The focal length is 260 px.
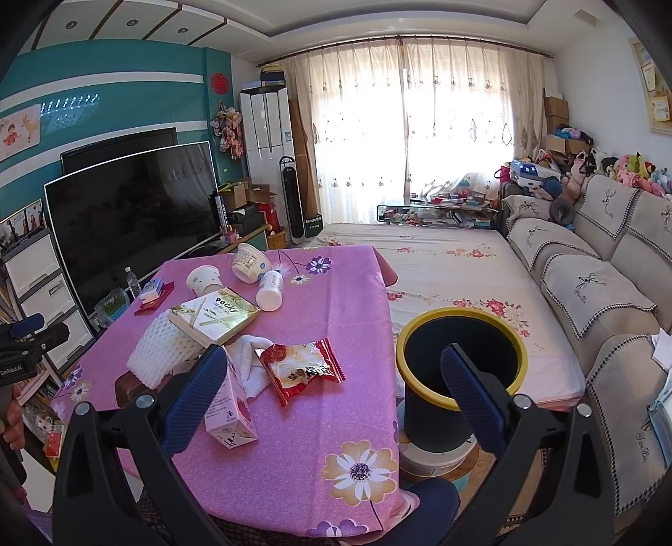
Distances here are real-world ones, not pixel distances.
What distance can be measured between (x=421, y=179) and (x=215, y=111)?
7.684 feet

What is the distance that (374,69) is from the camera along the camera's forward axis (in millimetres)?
2151

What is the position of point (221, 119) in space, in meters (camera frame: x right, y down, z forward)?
(-1.127, -1.560, 2.063)

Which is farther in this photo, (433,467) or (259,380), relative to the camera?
(433,467)

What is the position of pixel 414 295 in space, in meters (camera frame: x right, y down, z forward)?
(0.445, 0.117, 1.374)

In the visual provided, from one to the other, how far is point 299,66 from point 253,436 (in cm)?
339.1

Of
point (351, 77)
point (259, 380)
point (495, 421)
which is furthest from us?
point (351, 77)

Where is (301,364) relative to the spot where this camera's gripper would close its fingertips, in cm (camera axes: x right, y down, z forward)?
(-3.8, 6.5, 15.0)

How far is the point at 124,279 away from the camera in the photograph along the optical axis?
1.291 metres

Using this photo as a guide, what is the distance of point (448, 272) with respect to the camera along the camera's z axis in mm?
1567

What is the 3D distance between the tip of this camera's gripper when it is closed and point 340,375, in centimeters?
17.8

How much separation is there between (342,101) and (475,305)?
8.321 feet

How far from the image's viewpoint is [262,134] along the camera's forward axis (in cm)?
235.5

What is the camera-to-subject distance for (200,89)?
1782 mm

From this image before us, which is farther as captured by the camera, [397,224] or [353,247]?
[397,224]

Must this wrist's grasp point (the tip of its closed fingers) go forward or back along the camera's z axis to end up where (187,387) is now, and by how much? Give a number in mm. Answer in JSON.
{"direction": "back", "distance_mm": 58}

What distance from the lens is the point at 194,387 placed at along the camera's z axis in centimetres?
7.5

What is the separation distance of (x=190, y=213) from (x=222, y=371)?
213.0 cm

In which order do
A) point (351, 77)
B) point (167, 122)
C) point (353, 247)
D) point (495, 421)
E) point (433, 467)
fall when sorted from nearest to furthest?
1. point (495, 421)
2. point (433, 467)
3. point (353, 247)
4. point (167, 122)
5. point (351, 77)

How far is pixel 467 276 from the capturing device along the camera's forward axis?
4.865ft

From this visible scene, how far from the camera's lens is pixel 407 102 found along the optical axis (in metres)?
2.256

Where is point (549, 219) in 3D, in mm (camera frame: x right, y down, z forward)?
(1754, -451, 1521)

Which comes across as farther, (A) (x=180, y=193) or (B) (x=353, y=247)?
(A) (x=180, y=193)

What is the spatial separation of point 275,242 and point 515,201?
2.273m

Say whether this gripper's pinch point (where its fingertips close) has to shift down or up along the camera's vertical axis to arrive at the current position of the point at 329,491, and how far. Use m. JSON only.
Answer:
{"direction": "down", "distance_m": 0.163}

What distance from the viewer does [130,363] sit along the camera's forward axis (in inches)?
9.86

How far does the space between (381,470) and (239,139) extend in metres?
2.788
